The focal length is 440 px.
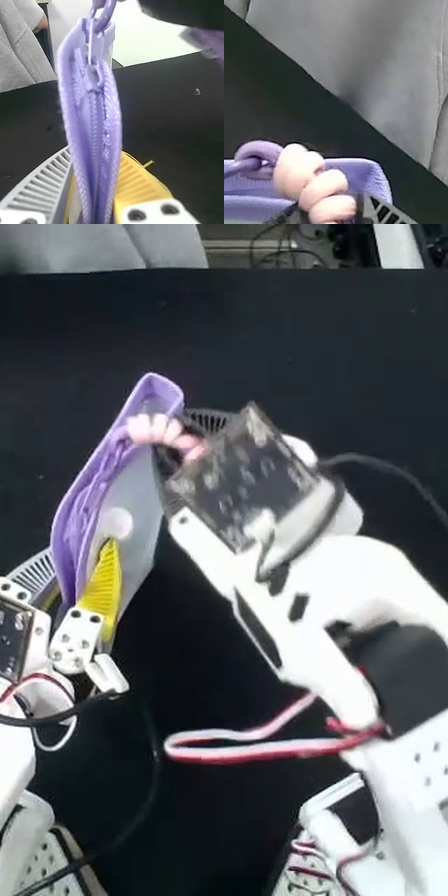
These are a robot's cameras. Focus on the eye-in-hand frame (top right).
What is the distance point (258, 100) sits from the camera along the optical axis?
480 mm

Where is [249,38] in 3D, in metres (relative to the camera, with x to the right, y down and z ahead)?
(-0.103, -0.089, 0.552)

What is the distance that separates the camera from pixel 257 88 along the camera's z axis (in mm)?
492

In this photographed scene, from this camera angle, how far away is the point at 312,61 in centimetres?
59.9

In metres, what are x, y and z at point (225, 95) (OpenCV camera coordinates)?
(-0.113, -0.017, 0.470)

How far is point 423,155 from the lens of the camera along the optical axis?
0.527 meters

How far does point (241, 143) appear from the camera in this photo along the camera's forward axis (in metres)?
0.430

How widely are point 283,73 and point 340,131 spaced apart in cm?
10.1

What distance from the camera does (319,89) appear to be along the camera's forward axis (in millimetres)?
527

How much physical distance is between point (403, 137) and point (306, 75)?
14.0 cm

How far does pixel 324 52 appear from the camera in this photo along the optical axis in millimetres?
589

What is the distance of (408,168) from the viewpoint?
483mm

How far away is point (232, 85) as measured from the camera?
48.3cm

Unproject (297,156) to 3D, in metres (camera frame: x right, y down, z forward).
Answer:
(-0.012, 0.014, 0.139)
